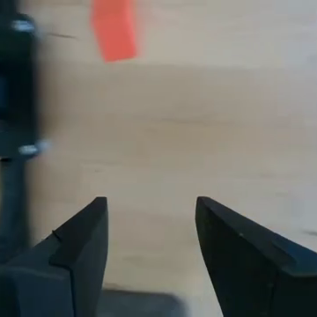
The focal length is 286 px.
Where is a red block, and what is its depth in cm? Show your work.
Location: (114, 28)
Edge pixels: (93, 30), (136, 30)
Size in pixels = 136 - 93 = 43 px
Real size ≈ 3.7 cm
Depth = focal length · real size / size in pixels = 286 · 3.7 / 43 = 24.6 cm
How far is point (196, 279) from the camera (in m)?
0.304
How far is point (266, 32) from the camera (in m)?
0.222
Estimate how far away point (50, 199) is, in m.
0.307
